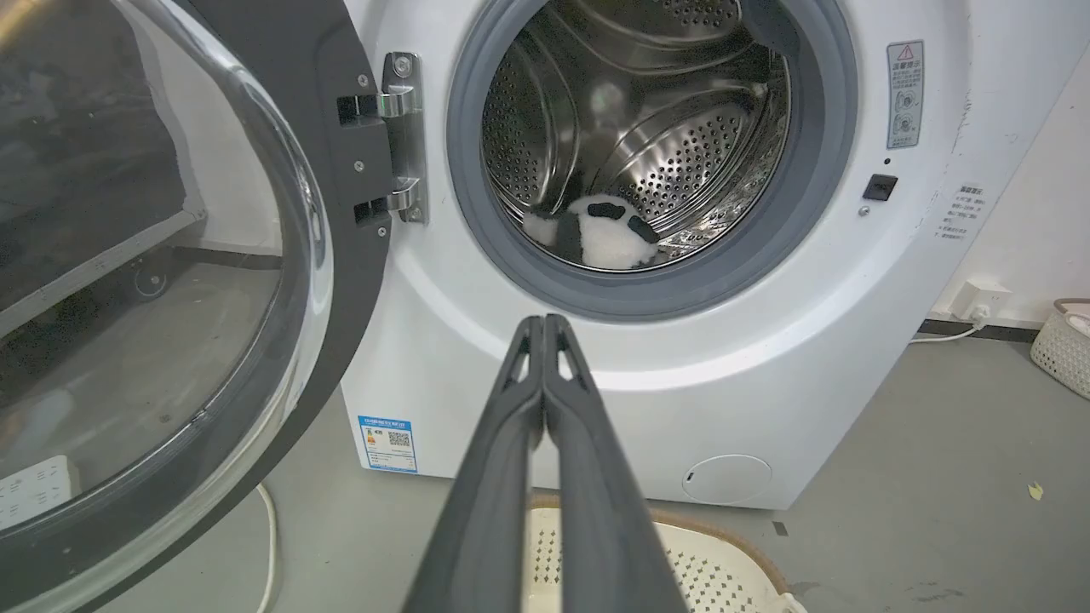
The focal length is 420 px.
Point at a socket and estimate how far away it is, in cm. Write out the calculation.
Position in the image: (985, 295)
Edge pixels: (967, 320), (991, 281)
Apparent size = √((991 - 967)² + (320 - 281)²) = 46 px
Physical size ≈ 11.0 cm
Distance from the camera = focal length × physical size / apparent size = 420 × 11.0 / 46 = 100.4 cm
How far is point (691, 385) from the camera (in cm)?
47.9
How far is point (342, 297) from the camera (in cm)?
34.1
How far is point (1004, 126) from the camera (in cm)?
31.7
